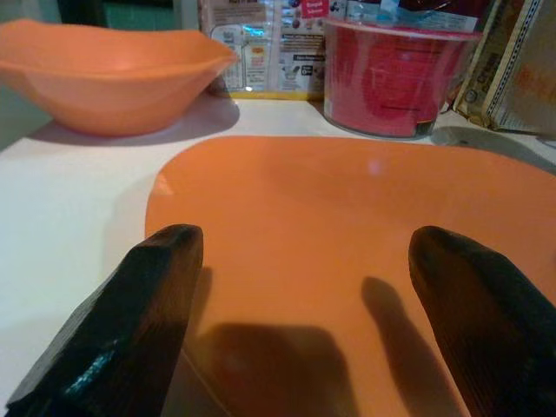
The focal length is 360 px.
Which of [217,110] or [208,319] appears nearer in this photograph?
[208,319]

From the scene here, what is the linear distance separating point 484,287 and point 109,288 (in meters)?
0.072

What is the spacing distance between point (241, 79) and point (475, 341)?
0.345m

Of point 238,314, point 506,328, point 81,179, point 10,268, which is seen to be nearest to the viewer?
point 506,328

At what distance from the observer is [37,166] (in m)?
0.211

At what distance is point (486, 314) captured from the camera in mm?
67

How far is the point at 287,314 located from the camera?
119 mm

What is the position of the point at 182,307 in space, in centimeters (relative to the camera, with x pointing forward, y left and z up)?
(8.2, 2.4, -2.3)

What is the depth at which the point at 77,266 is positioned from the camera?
142 mm

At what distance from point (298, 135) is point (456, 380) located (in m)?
0.242

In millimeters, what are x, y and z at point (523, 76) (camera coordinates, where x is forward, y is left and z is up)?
(315, -218, 120)

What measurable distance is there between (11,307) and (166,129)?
18.3cm

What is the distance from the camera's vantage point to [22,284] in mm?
132

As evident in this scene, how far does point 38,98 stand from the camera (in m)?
0.206

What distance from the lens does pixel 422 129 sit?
0.996 ft

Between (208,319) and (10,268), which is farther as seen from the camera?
(10,268)

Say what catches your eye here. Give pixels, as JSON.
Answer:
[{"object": "orange plate", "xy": [347, 226]}, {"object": "orange bowl", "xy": [105, 70]}]

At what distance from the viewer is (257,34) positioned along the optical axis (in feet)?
1.119
